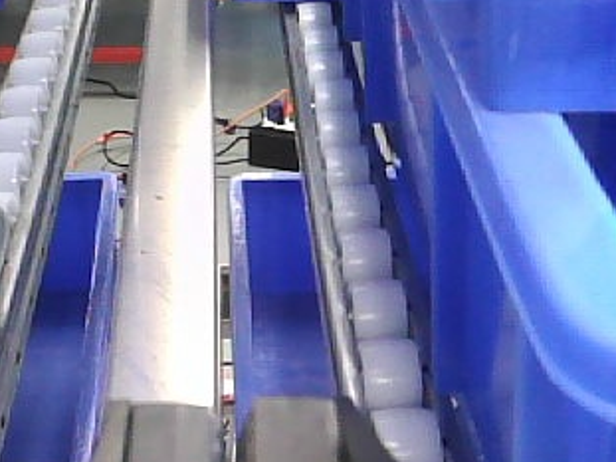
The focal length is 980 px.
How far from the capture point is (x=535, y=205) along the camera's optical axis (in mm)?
179

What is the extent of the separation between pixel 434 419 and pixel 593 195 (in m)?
0.188

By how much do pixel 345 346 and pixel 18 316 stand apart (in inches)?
5.47

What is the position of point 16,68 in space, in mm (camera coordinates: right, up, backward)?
(-174, 97, -568)

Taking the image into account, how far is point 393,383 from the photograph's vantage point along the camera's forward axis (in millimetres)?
373

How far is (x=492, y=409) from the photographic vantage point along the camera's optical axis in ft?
1.007

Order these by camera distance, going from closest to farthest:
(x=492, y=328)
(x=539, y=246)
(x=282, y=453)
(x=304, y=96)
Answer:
1. (x=282, y=453)
2. (x=539, y=246)
3. (x=492, y=328)
4. (x=304, y=96)

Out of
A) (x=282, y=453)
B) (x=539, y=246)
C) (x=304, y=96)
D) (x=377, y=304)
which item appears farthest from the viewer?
(x=304, y=96)

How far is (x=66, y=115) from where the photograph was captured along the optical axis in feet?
1.856

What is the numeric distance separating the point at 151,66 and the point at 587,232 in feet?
1.222

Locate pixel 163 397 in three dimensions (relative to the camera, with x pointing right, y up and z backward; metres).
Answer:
(-0.052, -0.059, -0.347)

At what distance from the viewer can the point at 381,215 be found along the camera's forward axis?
1.521 feet

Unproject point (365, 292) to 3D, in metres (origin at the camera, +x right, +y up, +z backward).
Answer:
(0.024, -0.025, -0.412)

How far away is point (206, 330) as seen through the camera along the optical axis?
14.18 inches

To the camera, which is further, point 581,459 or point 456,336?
point 456,336

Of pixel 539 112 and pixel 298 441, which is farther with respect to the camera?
pixel 539 112

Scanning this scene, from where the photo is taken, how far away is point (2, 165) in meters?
0.483

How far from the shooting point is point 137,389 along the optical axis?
337 millimetres

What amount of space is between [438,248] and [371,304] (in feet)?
0.337

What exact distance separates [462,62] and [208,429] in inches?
5.30

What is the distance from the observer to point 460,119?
21.7cm

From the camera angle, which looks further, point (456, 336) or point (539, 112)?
point (456, 336)

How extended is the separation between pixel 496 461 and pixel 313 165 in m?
0.243
